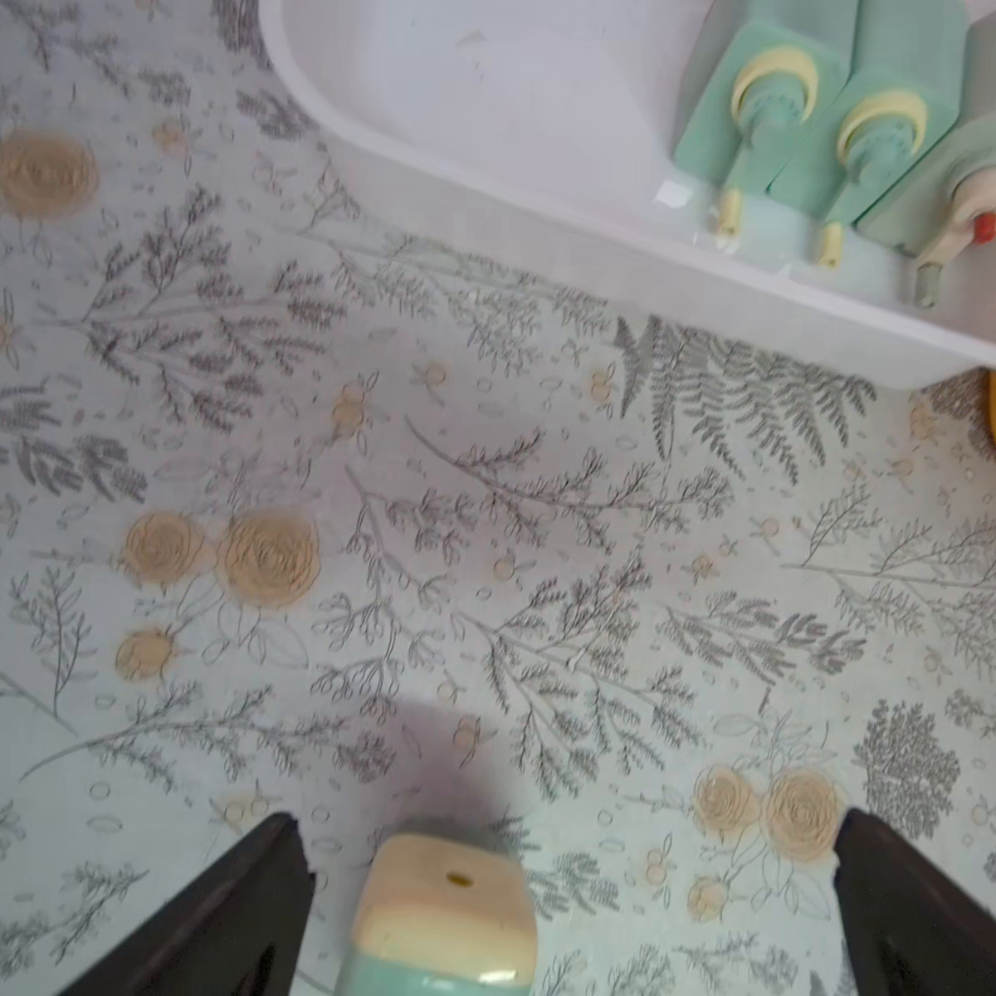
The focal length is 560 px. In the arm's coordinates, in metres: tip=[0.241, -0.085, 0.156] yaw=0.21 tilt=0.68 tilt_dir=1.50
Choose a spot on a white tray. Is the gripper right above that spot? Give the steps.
White tray: pixel (496, 112)
Going straight down, the gripper lands at: (504, 704)
Error right in the image ≈ -0.011 m
Error up in the image ≈ 0.273 m
Image right, in the arm's axes = (cos(yaw), sin(yaw)) = (cos(0.21), sin(0.21)) = (0.978, 0.208)
Image up, in the arm's axes = (-sin(yaw), cos(yaw)) = (-0.208, 0.978)
Move = error right × image right + error up × image up = -0.011 × (0.978, 0.208) + 0.273 × (-0.208, 0.978) = (-0.068, 0.265) m
New position = tip + move = (0.241, -0.085) + (-0.068, 0.265) = (0.173, 0.180) m
Distance to move = √((-0.068)² + 0.265²) = 0.274 m
Lined up (within 0.02 m)? 0.274 ≥ 0.02, so no
